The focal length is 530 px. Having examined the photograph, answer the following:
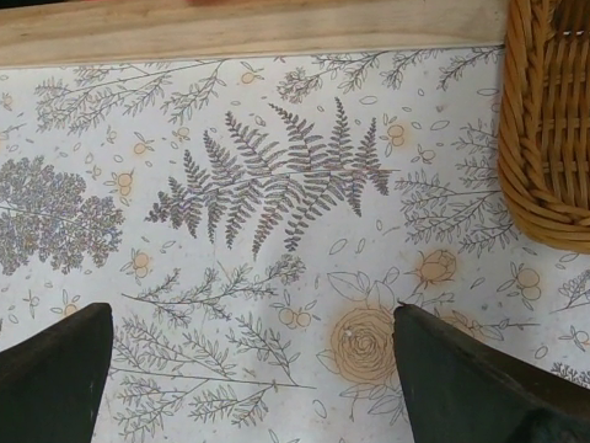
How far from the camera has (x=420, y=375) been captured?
12.5 cm

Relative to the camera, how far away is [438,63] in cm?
32.5

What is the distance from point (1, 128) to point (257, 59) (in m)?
0.212

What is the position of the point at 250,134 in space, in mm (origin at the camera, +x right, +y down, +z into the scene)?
(-29, -55, 344)

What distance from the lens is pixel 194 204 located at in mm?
341

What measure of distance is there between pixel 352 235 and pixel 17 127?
0.275 meters

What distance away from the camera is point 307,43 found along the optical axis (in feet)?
1.107

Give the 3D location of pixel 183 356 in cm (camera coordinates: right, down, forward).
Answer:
(-6.7, 8.1, 31.4)

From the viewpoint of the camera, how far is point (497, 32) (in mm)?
305

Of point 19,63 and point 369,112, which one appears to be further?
point 19,63

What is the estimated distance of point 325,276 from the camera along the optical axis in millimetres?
306

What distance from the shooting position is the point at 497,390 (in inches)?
3.45

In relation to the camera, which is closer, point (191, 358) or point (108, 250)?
point (191, 358)

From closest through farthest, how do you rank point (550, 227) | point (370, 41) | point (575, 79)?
point (550, 227), point (575, 79), point (370, 41)

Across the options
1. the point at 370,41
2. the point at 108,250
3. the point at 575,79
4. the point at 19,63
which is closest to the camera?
the point at 575,79

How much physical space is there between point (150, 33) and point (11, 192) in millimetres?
159

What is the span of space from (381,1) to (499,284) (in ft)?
0.526

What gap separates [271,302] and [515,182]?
14.6 centimetres

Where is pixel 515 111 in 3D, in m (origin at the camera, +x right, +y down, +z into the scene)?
(0.094, -0.047, 0.240)

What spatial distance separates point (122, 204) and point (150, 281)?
0.059 m

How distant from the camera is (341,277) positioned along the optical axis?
0.997 feet

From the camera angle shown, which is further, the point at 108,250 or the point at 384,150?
the point at 108,250

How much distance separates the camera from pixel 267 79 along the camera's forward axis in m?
0.352
